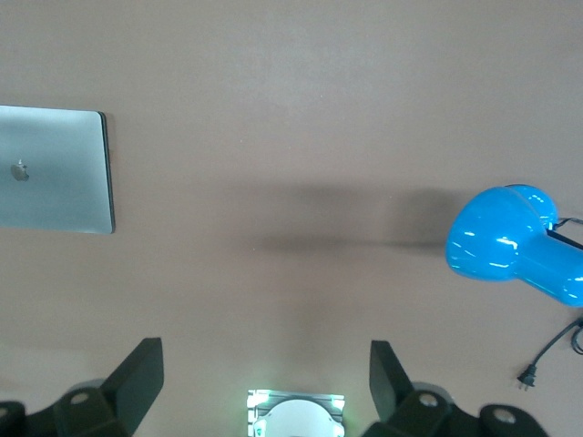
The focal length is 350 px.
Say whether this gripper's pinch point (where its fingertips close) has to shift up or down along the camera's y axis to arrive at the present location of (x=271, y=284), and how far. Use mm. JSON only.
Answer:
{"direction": "down", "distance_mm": 60}

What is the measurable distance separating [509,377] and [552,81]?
0.548m

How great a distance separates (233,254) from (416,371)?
430 mm

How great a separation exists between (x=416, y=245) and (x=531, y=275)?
0.273m

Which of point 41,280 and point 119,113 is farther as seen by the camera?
point 41,280

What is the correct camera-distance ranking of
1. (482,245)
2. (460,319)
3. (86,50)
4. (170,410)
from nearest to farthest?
(482,245)
(86,50)
(460,319)
(170,410)

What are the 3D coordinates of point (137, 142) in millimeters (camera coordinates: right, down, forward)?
(-264, -131, 591)

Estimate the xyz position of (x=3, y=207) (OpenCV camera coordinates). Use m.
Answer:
(-0.518, -0.023, 0.623)

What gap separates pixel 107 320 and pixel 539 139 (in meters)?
0.842

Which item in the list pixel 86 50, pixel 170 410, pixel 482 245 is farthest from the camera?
pixel 170 410

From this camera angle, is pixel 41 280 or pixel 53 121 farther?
pixel 41 280

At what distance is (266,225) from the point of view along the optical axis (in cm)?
62.3

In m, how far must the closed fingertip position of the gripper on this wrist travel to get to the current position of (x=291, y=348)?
0.562

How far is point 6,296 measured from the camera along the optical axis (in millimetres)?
684

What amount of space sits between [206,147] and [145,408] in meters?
0.506

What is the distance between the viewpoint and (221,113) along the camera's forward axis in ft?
1.879

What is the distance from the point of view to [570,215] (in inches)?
23.51

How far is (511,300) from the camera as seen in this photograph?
64.5 cm

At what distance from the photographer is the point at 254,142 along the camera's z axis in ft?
1.915

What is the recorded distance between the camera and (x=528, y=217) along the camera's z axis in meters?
0.370

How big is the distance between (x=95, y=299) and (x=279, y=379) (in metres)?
0.395

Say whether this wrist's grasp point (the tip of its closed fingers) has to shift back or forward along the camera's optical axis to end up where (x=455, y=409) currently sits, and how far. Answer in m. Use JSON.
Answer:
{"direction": "back", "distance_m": 0.059}

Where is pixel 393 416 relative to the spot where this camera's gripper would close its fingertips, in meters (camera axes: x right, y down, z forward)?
(0.039, -0.005, -0.066)

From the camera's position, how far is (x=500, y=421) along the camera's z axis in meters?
0.092

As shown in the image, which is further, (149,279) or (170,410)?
(170,410)

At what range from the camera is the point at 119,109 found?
577mm

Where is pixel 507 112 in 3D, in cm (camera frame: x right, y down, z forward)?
(34.0, -17.1, 55.5)
